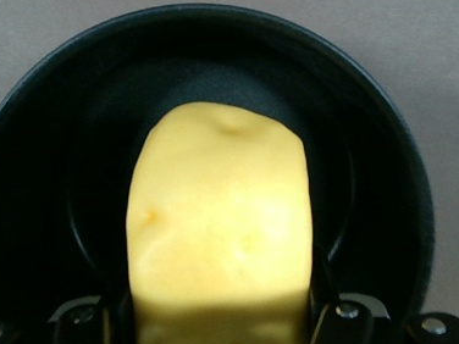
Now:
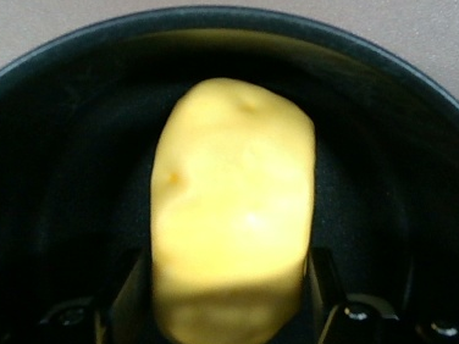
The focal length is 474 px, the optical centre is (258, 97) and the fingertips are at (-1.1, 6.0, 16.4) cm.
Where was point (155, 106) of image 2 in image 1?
[152, 81]
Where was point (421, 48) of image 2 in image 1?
[364, 29]
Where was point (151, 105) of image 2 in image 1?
[149, 80]
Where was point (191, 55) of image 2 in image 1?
[182, 36]
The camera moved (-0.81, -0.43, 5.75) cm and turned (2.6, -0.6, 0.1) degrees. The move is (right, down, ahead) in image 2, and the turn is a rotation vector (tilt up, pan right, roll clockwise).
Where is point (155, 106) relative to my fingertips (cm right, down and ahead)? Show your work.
In image 1: (152, 81)
Lens distortion: too large to triangulate
Depth by eye ≈ 17.6 cm
Right of the camera = (x − centre x) × depth ÷ focal length = (155 − 258) × 17.6 ÷ 474 = -3.8 cm
Down from the camera = (y − centre y) × depth ÷ focal length = (106 − 97) × 17.6 ÷ 474 = 0.3 cm
Offset = (right, down, depth) − fingertips = (-3.8, 0.3, 17.6) − (-1.1, 6.0, 16.4) = (-2.7, -5.7, 1.2) cm
Between the fingers? no
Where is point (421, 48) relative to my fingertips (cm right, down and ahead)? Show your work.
In image 1: (364, 29)
Lens distortion: small
With the camera's turn undone = (364, 29) rotated by (-2.6, 0.6, -0.1) degrees = (369, 51)
Disparity in x = 369 − 421 = -52 px
Pixels from centre = 369 − 258 = 111 px
Depth = (focal length × move right − pixels from centre × move ahead) ÷ disparity = (474 × (-0.81) − 111 × 5.75) ÷ (-52) = (-383.94 − 638.25) ÷ (-52) = -1022.19 ÷ (-52) = 19.7 cm
Right of the camera = (x − centre x) × depth ÷ focal length = (421 − 258) × 19.7 ÷ 474 = 6.8 cm
Down from the camera = (y − centre y) × depth ÷ focal length = (48 − 97) × 19.7 ÷ 474 = -2.0 cm
Offset = (right, down, depth) − fingertips = (6.8, -2.0, 19.7) − (-1.1, 6.0, 16.4) = (7.9, -8.0, 3.3) cm
Between the fingers? no
